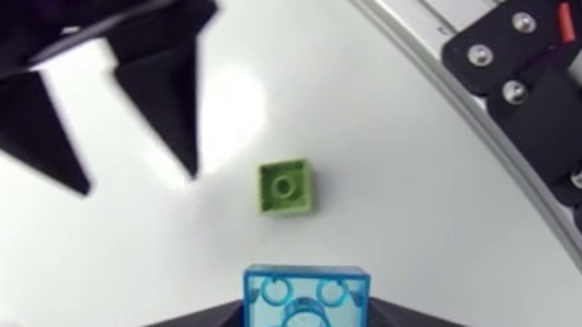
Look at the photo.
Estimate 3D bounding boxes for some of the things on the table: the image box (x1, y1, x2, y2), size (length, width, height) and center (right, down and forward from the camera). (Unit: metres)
green toy brick: [258, 160, 314, 216], [0.034, 0.033, 0.024], [-0.002, 0.016, 0.268] m

